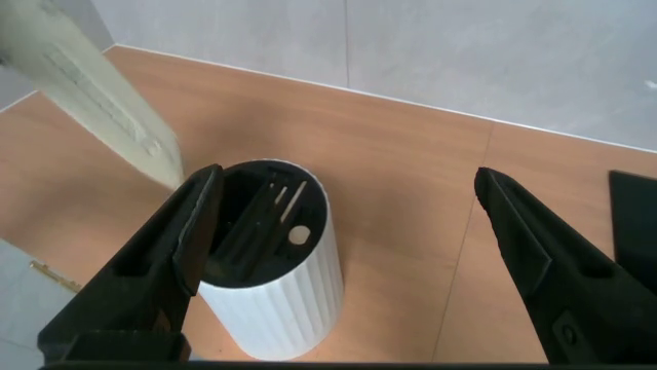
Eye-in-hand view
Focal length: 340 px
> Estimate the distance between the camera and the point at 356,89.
28.6 in.
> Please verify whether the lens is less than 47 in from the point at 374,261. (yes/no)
Yes.
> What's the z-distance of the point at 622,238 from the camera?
19.0 in.
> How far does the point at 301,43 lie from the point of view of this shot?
27.9 in.
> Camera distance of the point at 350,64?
27.2 in.
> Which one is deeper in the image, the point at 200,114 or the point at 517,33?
The point at 200,114.
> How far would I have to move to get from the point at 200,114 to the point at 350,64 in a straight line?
14.7 in.
